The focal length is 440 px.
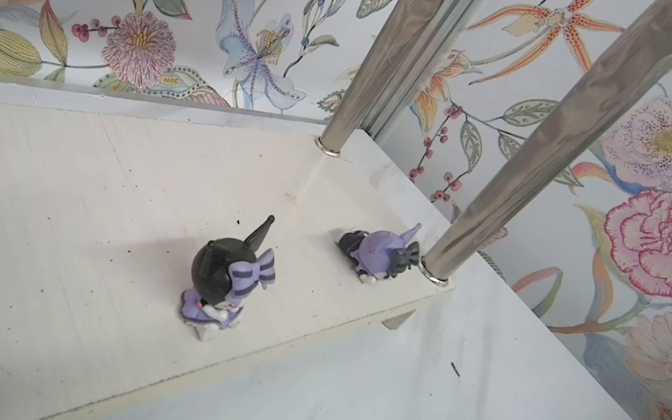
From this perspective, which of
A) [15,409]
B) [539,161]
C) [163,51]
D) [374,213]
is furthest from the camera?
[163,51]

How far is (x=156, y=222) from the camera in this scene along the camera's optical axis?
26.0 cm

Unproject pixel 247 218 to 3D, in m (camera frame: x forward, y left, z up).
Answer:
(0.316, 0.066, -0.006)

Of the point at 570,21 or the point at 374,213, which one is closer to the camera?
the point at 374,213

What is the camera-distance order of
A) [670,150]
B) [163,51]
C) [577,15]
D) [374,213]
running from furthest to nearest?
[577,15] > [670,150] > [163,51] > [374,213]

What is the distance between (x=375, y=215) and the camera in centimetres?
43.5

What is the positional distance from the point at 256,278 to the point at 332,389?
169mm

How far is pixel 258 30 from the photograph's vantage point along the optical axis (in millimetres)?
580

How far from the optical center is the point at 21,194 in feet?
0.70

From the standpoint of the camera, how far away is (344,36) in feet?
2.26

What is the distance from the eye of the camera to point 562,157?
0.35 m

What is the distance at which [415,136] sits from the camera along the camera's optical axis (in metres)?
0.82

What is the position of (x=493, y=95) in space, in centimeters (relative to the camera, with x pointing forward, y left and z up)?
(74.7, -22.7, 16.4)

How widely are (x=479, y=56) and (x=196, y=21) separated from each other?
454 millimetres

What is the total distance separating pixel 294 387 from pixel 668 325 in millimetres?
520

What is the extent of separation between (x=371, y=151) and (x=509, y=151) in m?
0.20

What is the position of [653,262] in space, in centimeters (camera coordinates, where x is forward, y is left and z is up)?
(64.5, -37.1, -5.9)

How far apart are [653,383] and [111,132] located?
0.69 meters

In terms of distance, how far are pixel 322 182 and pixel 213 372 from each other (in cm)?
22.9

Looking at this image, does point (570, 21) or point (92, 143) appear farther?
point (570, 21)

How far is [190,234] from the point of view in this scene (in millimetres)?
270

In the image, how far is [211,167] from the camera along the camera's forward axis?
33.4 cm

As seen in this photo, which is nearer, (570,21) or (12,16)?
(12,16)
